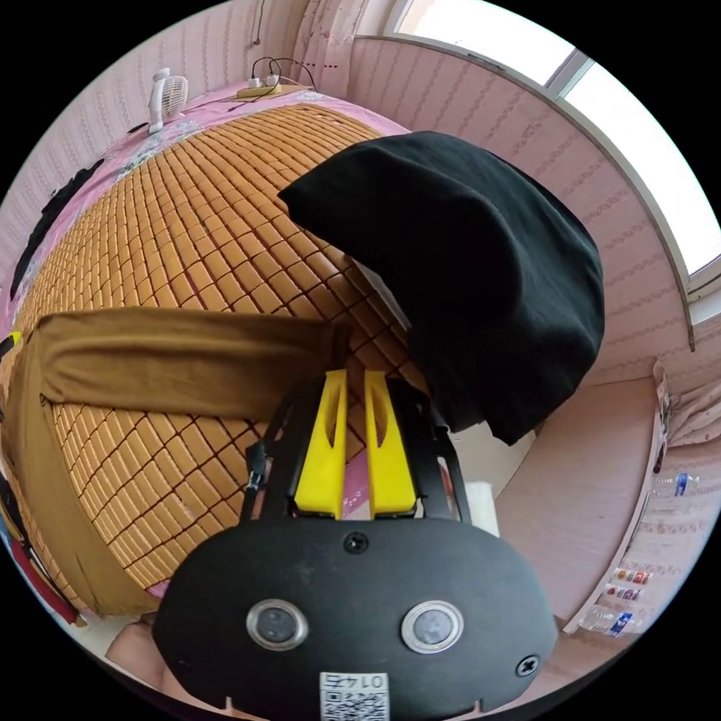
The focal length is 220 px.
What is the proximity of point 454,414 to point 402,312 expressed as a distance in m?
0.120

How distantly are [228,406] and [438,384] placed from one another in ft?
0.677

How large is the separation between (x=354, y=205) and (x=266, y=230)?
18.1cm

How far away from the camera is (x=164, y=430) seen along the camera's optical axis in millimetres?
163

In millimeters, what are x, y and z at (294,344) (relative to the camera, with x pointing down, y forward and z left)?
(-16, 210, 65)

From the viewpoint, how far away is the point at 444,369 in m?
0.198

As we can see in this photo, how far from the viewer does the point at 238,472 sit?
17.2 cm

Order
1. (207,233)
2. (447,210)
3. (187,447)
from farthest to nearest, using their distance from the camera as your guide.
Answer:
(207,233) → (187,447) → (447,210)

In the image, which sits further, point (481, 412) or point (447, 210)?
point (481, 412)

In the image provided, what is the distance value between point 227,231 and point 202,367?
7.15 inches

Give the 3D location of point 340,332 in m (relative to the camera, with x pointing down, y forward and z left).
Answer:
(-0.029, 0.221, 0.020)

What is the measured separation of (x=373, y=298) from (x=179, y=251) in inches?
10.49

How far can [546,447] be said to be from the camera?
812 mm

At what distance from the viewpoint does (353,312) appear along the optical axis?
0.232 m

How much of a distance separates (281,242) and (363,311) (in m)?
0.135

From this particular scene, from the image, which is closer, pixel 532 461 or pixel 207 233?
pixel 207 233

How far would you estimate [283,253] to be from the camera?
9.22 inches

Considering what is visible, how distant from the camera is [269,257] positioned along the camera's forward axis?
0.230 m

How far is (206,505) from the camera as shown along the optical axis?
6.10 inches

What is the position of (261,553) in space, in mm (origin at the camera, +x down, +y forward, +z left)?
(47, 37, 24)

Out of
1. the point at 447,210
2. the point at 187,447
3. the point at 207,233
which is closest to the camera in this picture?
the point at 447,210

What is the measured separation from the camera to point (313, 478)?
63 mm

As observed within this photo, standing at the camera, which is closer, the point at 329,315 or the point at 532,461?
the point at 329,315
